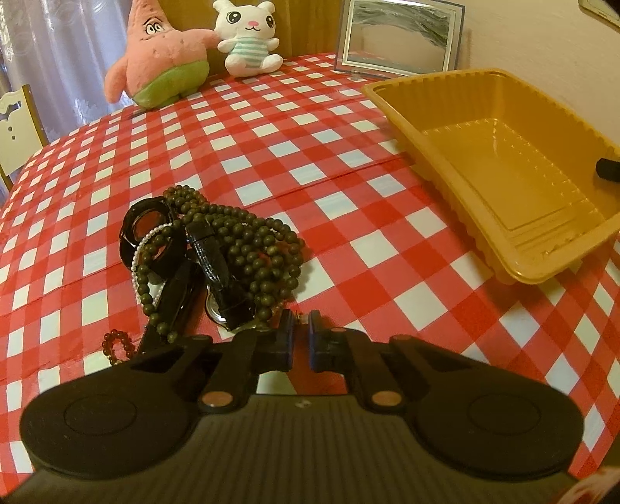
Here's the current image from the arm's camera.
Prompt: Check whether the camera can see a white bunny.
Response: yes

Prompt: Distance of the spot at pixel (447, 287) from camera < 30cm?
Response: yes

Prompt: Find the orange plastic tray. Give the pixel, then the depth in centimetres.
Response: (500, 170), 24.5cm

